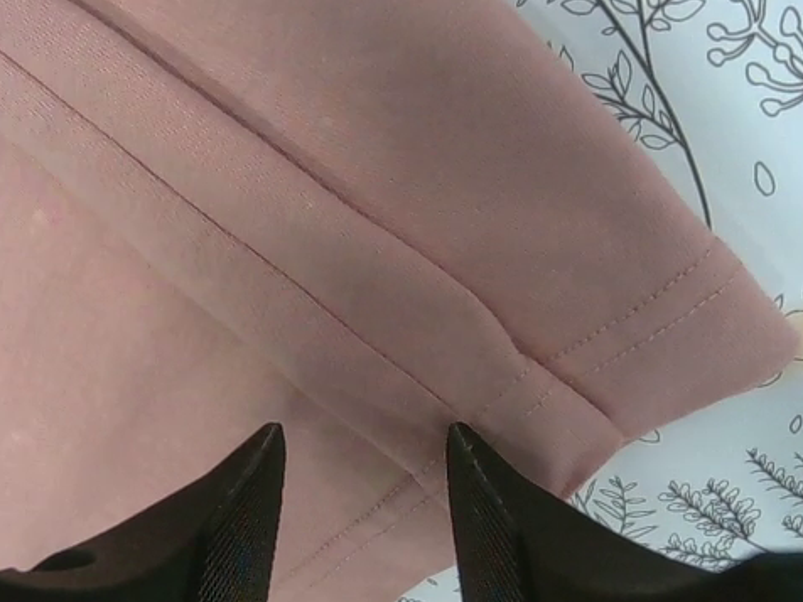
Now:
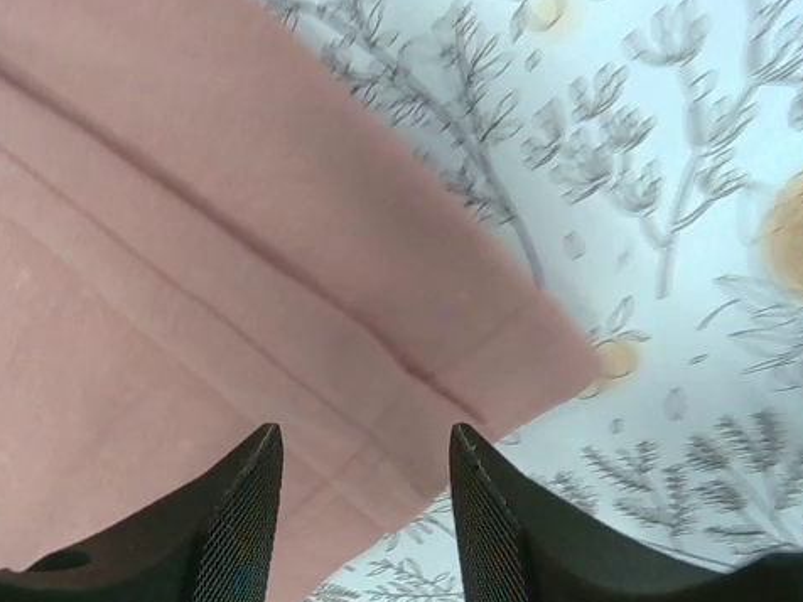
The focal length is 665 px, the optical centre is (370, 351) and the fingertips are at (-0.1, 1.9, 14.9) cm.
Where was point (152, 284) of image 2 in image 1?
[193, 228]
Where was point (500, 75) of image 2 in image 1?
out of view
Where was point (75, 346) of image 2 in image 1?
[102, 307]
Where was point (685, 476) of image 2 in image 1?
out of view
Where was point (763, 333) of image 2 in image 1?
out of view
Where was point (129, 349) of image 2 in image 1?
[166, 312]
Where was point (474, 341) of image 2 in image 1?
[613, 309]
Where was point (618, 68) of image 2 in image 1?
out of view
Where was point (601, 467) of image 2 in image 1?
[770, 476]
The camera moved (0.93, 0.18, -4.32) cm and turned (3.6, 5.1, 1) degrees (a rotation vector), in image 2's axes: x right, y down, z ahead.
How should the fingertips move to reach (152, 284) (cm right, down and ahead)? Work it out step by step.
In image 1: (193, 228)
Lens distortion: small
With the camera's turn undone = (193, 228) rotated by (-3.6, -5.1, -1) degrees = (128, 272)
Disparity in x = 128 - 152 = -24 px
Pixels from centre = 128 - 370 = -242 px
Depth = (focal length · move right - pixels from centre · move ahead) / disparity = (665 · 0.93 - (-242) · (-4.32)) / (-24) = (618.45 - 1045.44) / (-24) = -426.99 / (-24) = 17.8 cm
Right of the camera = (x - centre x) · depth / focal length = (152 - 370) · 17.8 / 665 = -5.8 cm
Down from the camera = (y - centre y) · depth / focal length = (284 - 351) · 17.8 / 665 = -1.8 cm
Offset = (right, down, depth) - fingertips = (-5.8, -1.8, 17.8) - (-0.1, 1.9, 14.9) = (-5.7, -3.7, 2.9) cm
Between the fingers? no
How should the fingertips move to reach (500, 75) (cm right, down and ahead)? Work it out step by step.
In image 1: out of view, so can't triangulate
Depth by eye ≈ 16.2 cm
Right of the camera = (x - centre x) · depth / focal length = (500 - 370) · 16.2 / 665 = 3.2 cm
Down from the camera = (y - centre y) · depth / focal length = (75 - 351) · 16.2 / 665 = -6.7 cm
Offset = (right, down, depth) - fingertips = (3.2, -6.7, 16.2) - (-0.1, 1.9, 14.9) = (3.3, -8.6, 1.3) cm
Between the fingers? no
